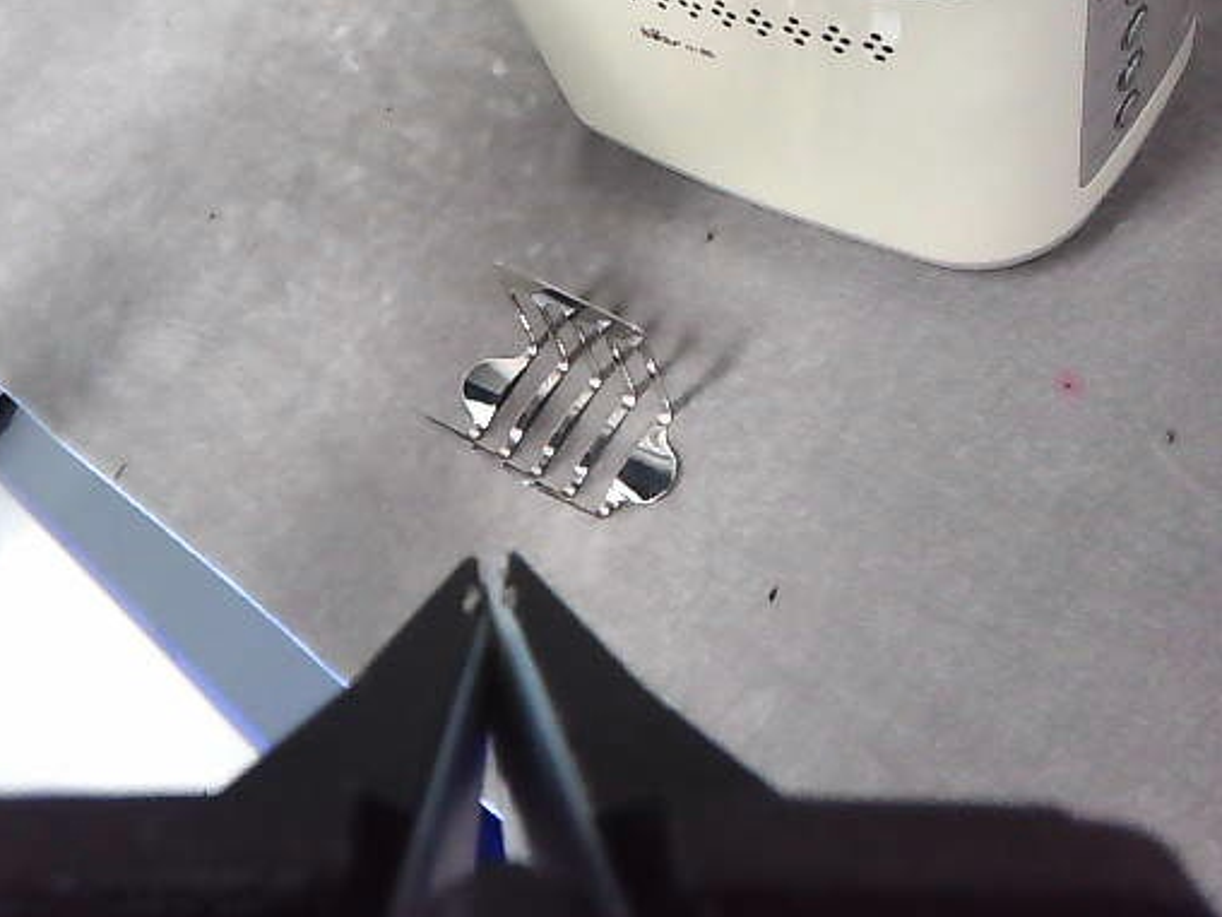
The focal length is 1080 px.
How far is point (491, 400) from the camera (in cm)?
50.1
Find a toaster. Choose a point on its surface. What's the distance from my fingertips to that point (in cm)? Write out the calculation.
Where the fingertips would meet: pixel (501, 634), depth ≈ 12.3 cm
Toaster: pixel (915, 42), depth ≈ 31.3 cm
Forward = object depth - fingertip depth = 31.3 - 12.3 = 19.0 cm
Right of the fingertips ≈ 12.0 cm
Down from the fingertips ≈ -12.5 cm
Straight-line distance = sqrt(forward^2 + right^2 + down^2) = sqrt(19.0^2 + 12.0^2 + (-12.5)^2) = 25.7 cm
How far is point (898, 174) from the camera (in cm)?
38.0
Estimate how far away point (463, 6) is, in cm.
62.0
